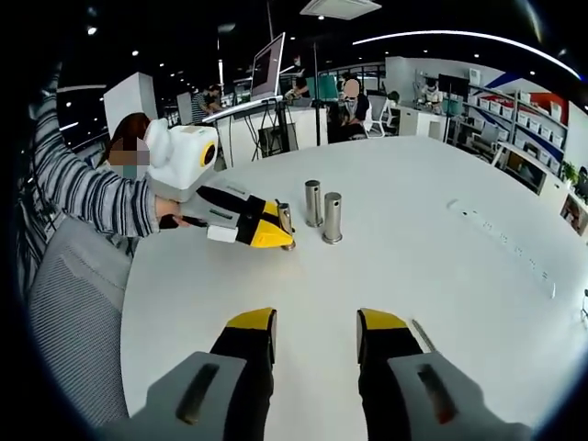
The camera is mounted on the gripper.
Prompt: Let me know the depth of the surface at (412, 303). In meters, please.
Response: about 0.169 m

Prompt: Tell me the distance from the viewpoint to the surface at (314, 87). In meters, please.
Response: about 1.466 m

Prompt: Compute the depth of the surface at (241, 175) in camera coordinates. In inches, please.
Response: about 18.0 in

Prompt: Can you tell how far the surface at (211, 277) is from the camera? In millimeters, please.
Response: about 218 mm

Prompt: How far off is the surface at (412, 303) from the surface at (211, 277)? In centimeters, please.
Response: about 23.6 cm

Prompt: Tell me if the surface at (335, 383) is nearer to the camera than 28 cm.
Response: yes

